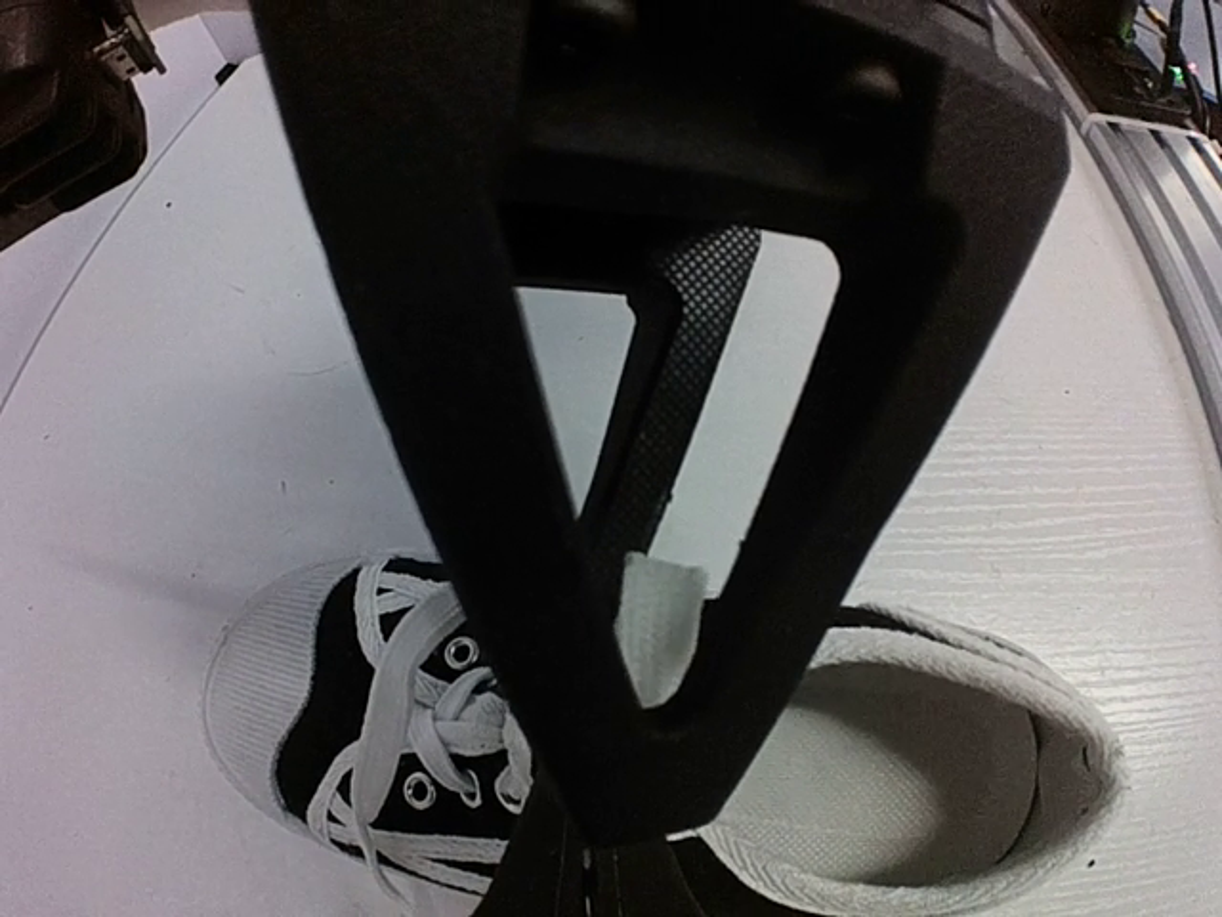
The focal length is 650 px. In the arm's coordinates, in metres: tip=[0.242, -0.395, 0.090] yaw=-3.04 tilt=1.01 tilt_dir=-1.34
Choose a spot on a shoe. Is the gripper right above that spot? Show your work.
Shoe: at (358, 721)
Going straight down, the gripper lands at: (659, 790)
Offset right in the image: about -0.070 m
Offset up in the image: about 0.013 m
Image right, in the arm's axes = (cos(yaw), sin(yaw)) = (cos(-3.04), sin(-3.04)) = (-0.995, -0.101)
Image up, in the arm's axes = (-sin(yaw), cos(yaw)) = (0.101, -0.995)
Move = offset right * image right + offset up * image up = -0.070 * (-0.995, -0.101) + 0.013 * (0.101, -0.995) = (0.071, -0.006) m
Target = tip + move = (0.242, -0.395) + (0.071, -0.006) = (0.313, -0.401) m
Length of the move = sqrt(0.071^2 + (-0.006)^2) = 0.071 m
Lined up (within 0.02 m)? 0.071 >= 0.02, so no
